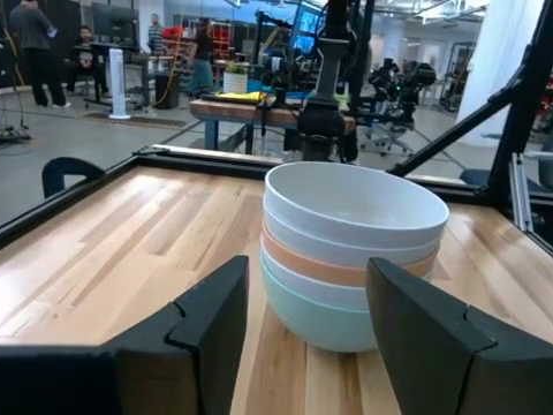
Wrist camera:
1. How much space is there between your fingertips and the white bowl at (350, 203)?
roughly 26.5 cm
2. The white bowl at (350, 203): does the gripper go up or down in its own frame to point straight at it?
down
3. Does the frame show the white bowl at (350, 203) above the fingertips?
yes
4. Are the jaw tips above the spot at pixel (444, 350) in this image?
yes
